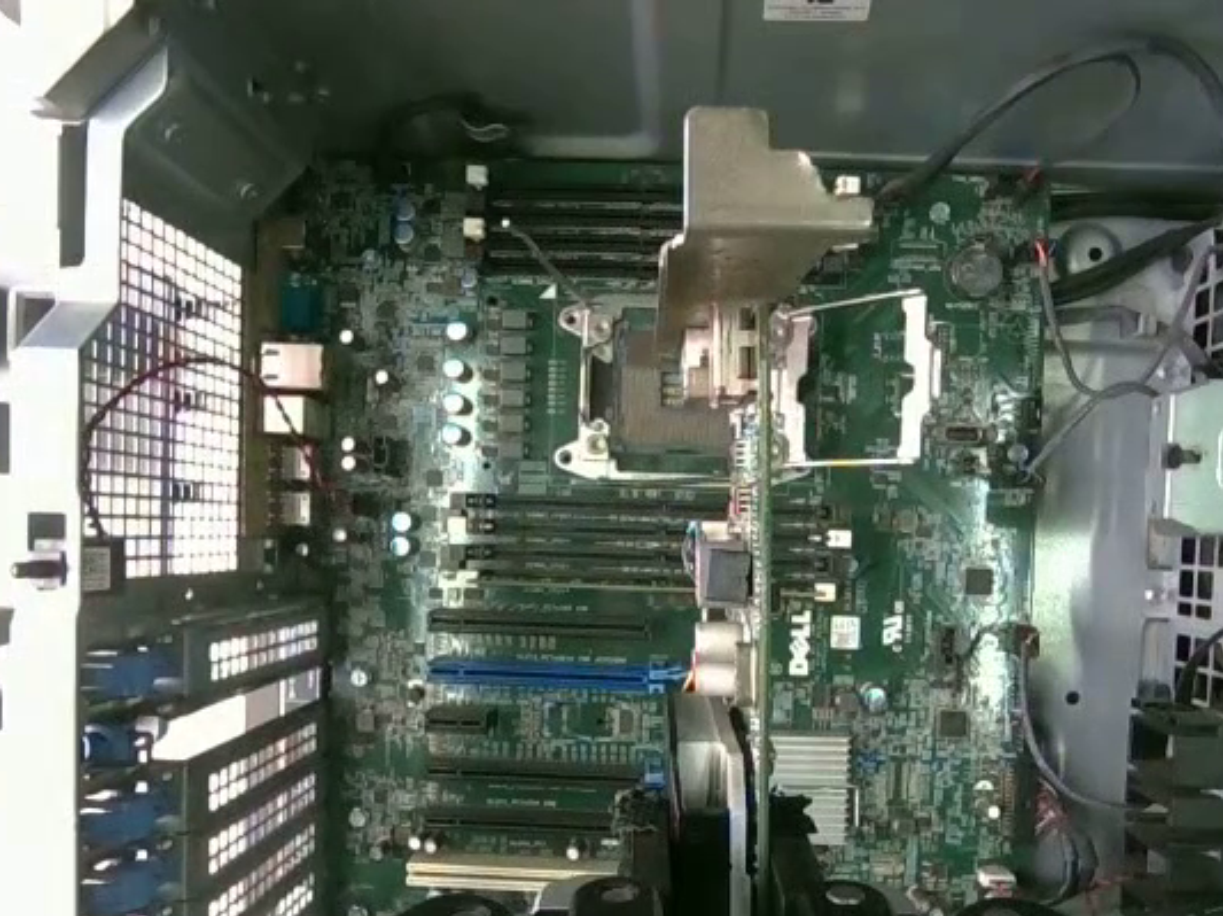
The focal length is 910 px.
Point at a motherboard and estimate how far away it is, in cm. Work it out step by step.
Location: (542, 506)
Edge pixels: (288, 544), (1031, 537)
Size in the image = √((1031 − 288)² + (544 − 537)²) = 743 px
Real size ≈ 29.8 cm
Distance from the camera = focal length × real size ÷ size in the image = 910 × 29.8 ÷ 743 = 36.5 cm
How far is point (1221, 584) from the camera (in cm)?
33.9
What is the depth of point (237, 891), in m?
0.298
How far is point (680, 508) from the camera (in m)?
0.363
